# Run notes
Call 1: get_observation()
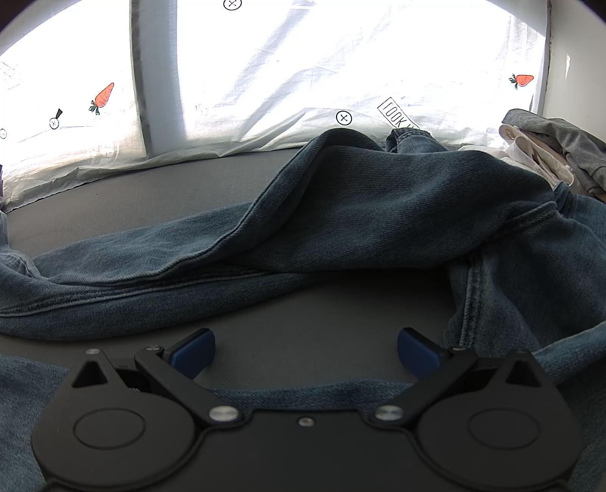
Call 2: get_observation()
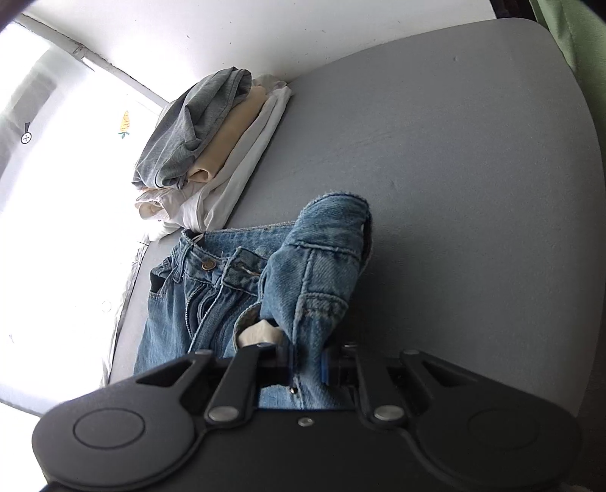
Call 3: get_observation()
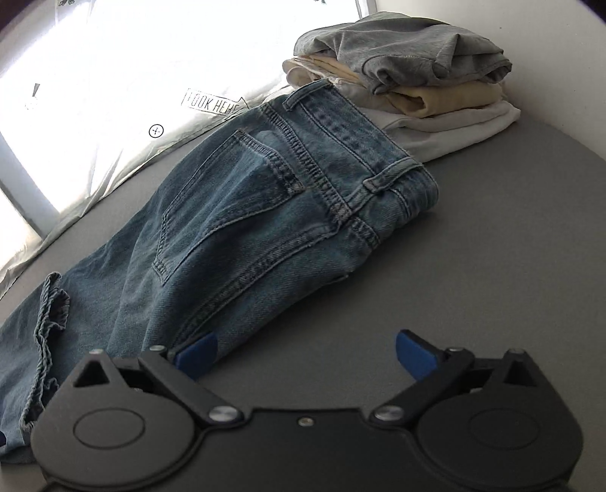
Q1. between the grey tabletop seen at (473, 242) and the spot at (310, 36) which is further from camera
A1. The spot at (310, 36).

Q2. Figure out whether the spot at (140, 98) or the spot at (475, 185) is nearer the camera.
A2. The spot at (475, 185).

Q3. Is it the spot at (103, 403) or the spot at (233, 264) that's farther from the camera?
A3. The spot at (233, 264).

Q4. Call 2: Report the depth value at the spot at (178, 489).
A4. Approx. 3.2 cm.

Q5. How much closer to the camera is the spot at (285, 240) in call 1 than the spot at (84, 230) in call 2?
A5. 32.7 cm.

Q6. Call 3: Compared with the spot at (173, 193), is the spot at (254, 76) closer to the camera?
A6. No.

